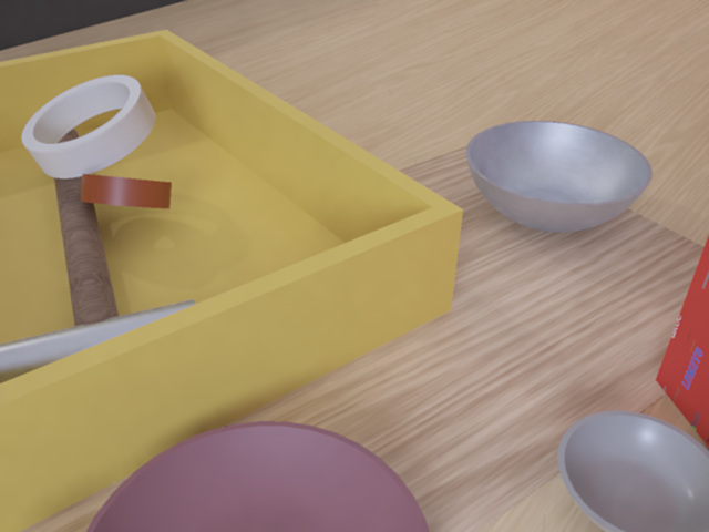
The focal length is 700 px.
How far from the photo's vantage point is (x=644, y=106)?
2.355 ft

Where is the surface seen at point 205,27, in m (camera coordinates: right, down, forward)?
(-0.193, -0.309, 0.912)

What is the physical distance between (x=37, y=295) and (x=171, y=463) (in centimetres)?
19.1

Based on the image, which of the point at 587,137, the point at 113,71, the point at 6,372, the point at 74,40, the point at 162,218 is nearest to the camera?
the point at 6,372

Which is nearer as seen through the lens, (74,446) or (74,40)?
(74,446)

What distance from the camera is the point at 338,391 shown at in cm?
39.1

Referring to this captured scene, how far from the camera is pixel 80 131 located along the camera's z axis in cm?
64.8

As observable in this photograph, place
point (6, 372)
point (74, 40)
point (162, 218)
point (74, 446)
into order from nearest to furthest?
point (74, 446) < point (6, 372) < point (162, 218) < point (74, 40)

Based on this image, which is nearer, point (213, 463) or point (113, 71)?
point (213, 463)

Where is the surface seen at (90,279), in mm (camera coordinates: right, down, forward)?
(-160, 8, 425)

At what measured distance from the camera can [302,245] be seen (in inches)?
19.77

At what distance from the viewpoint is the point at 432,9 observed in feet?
3.235

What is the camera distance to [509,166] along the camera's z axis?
0.575 meters

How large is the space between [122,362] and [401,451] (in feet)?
0.475

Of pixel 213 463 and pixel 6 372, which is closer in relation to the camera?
pixel 213 463

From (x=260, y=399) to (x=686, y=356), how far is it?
22.6 centimetres

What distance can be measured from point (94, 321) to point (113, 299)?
3.1 cm

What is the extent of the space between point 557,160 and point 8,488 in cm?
45.8

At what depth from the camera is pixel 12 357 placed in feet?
1.218

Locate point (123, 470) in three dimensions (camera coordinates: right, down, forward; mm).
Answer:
(-112, 99, 341)

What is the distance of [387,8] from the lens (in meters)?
0.988

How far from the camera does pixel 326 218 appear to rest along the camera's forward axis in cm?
51.6

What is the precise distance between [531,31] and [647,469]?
699 mm
